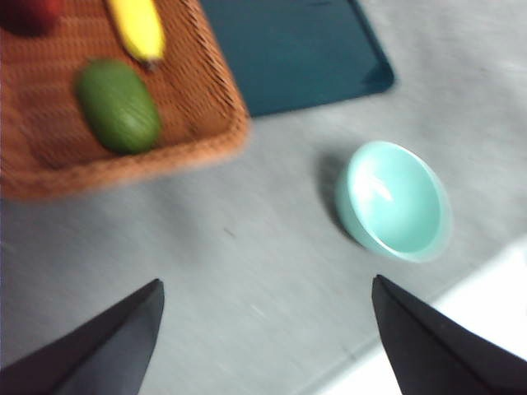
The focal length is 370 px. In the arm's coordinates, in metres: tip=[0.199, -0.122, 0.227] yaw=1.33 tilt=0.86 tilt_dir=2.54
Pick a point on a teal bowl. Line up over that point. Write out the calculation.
Teal bowl: at (394, 200)
Where the gripper would land: (173, 337)
Offset right in the image ~ 0.237 m
Offset up in the image ~ 0.154 m
Image right, in the arm's axes = (cos(yaw), sin(yaw)) = (cos(1.33), sin(1.33)) = (0.238, 0.971)
Image up, in the arm's axes = (-sin(yaw), cos(yaw)) = (-0.971, 0.238)
Move = offset right * image right + offset up * image up = 0.237 * (0.238, 0.971) + 0.154 * (-0.971, 0.238) = (-0.093, 0.267) m
Goal = tip + move = (0.199, -0.122) + (-0.093, 0.267) = (0.106, 0.145) m
Length of the move = sqrt((-0.093)**2 + 0.267**2) = 0.283 m
Lined up before moving (within 0.02 m)? 0.283 >= 0.02, so no
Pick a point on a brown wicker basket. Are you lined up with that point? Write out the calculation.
Brown wicker basket: at (222, 99)
Where the gripper would land: (173, 337)
Offset right in the image ~ 0.013 m
Offset up in the image ~ 0.191 m
Image right, in the arm's axes = (cos(yaw), sin(yaw)) = (cos(1.33), sin(1.33)) = (0.238, 0.971)
Image up, in the arm's axes = (-sin(yaw), cos(yaw)) = (-0.971, 0.238)
Move = offset right * image right + offset up * image up = 0.013 * (0.238, 0.971) + 0.191 * (-0.971, 0.238) = (-0.182, 0.058) m
Goal = tip + move = (0.199, -0.122) + (-0.182, 0.058) = (0.017, -0.064) m
Length of the move = sqrt((-0.182)**2 + 0.058**2) = 0.191 m
Lined up (within 0.02 m)? 0.191 >= 0.02, so no
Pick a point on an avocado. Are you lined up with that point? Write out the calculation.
Avocado: at (119, 105)
Where the gripper would land: (173, 337)
Offset right in the image ~ -0.066 m
Offset up in the image ~ 0.154 m
Image right, in the arm's axes = (cos(yaw), sin(yaw)) = (cos(1.33), sin(1.33)) = (0.238, 0.971)
Image up, in the arm's axes = (-sin(yaw), cos(yaw)) = (-0.971, 0.238)
Move = offset right * image right + offset up * image up = -0.066 * (0.238, 0.971) + 0.154 * (-0.971, 0.238) = (-0.165, -0.027) m
Goal = tip + move = (0.199, -0.122) + (-0.165, -0.027) = (0.034, -0.149) m
Length of the move = sqrt((-0.165)**2 + (-0.027)**2) = 0.167 m
Lined up (within 0.02 m)? 0.167 >= 0.02, so no
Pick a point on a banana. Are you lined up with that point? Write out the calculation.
Banana: at (138, 27)
Where the gripper would land: (173, 337)
Offset right in the image ~ -0.064 m
Offset up in the image ~ 0.247 m
Image right, in the arm's axes = (cos(yaw), sin(yaw)) = (cos(1.33), sin(1.33)) = (0.238, 0.971)
Image up, in the arm's axes = (-sin(yaw), cos(yaw)) = (-0.971, 0.238)
Move = offset right * image right + offset up * image up = -0.064 * (0.238, 0.971) + 0.247 * (-0.971, 0.238) = (-0.255, -0.003) m
Goal = tip + move = (0.199, -0.122) + (-0.255, -0.003) = (-0.056, -0.125) m
Length of the move = sqrt((-0.255)**2 + (-0.003)**2) = 0.255 m
Lined up (within 0.02 m)? 0.255 >= 0.02, so no
